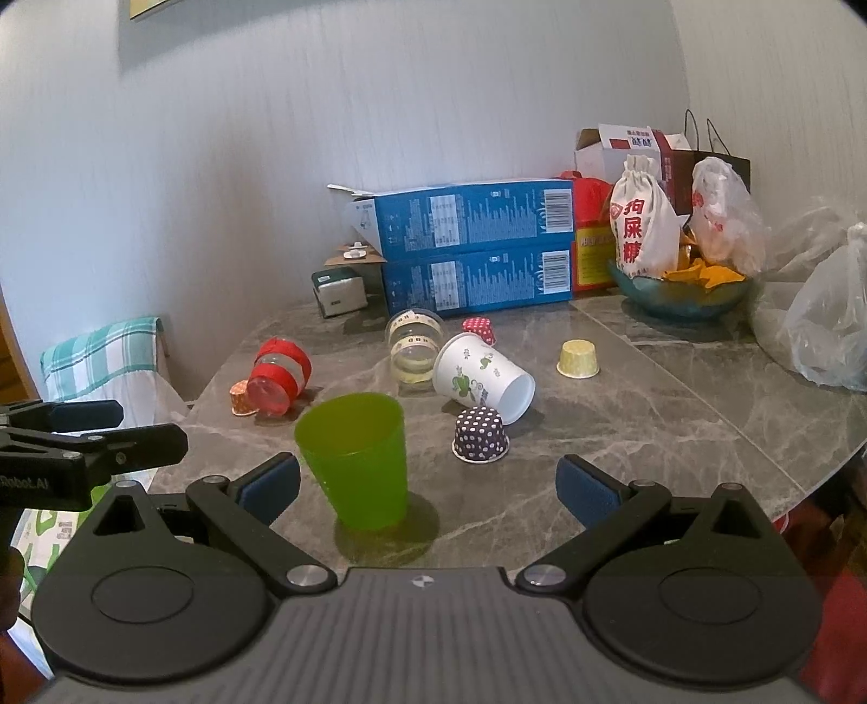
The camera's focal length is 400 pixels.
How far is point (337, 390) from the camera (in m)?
0.473
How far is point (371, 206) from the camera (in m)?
0.551
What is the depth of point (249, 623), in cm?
4.2
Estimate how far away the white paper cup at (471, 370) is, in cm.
38.1
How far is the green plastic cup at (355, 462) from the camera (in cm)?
25.7
